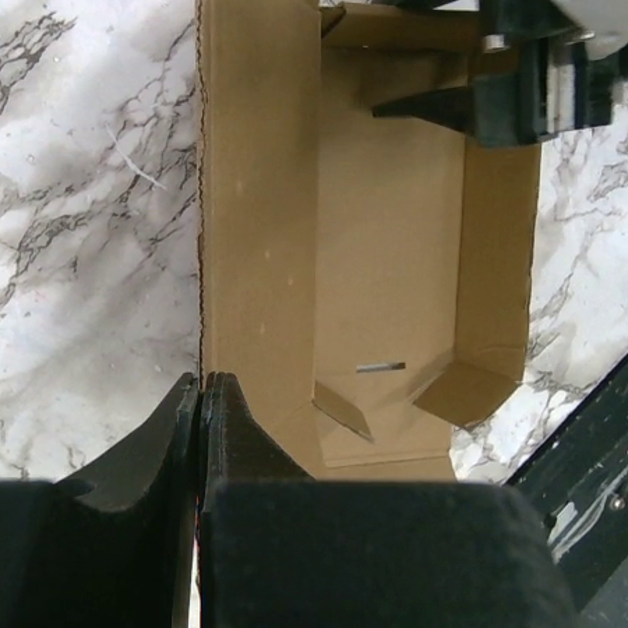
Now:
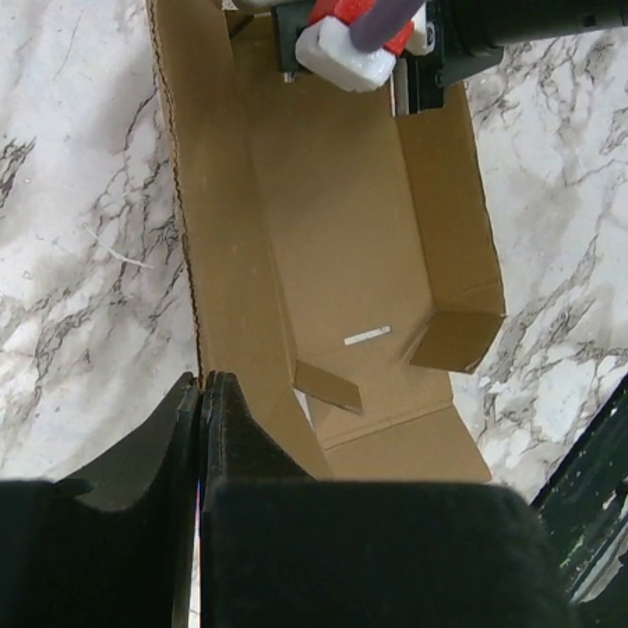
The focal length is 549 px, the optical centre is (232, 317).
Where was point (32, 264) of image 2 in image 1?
[40, 149]
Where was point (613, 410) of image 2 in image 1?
[555, 444]
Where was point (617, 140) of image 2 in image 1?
[602, 192]
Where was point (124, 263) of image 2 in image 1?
[138, 175]
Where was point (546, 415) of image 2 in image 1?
[499, 434]
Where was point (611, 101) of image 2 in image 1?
[604, 155]
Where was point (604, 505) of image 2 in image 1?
hidden
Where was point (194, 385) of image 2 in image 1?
on the gripper
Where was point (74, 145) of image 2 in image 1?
[115, 39]
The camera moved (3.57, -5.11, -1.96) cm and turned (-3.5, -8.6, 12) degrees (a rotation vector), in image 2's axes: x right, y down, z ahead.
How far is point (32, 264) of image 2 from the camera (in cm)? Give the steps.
Same point in image 1: (40, 149)
Lens distortion: small
Without the rotation = (40, 149) rotated by (3.5, 8.6, -12) degrees = (93, 155)
Disparity in y = 155 - 264 = -109 px
Pixels from centre = 155 - 317 = -162 px
Depth = (focal length * move down - pixels from centre * move ahead) / disparity = (549 * (-5.11) - (-162) * (-1.96)) / (-109) = (-2805.39 - 317.52) / (-109) = -3122.91 / (-109) = 28.7 cm
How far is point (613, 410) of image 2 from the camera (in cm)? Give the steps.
Same point in image 1: (555, 444)
Lens distortion: small
Without the rotation = (555, 444) rotated by (3.5, 8.6, -12) degrees = (692, 336)
Disparity in x = 692 - 613 = 79 px
Pixels from centre = 692 - 232 = 460 px
Depth = (focal length * move right - pixels from centre * move ahead) / disparity = (549 * 3.57 - 460 * (-1.96)) / 79 = (1959.93 - (-901.6)) / 79 = 2861.53 / 79 = 36.2 cm
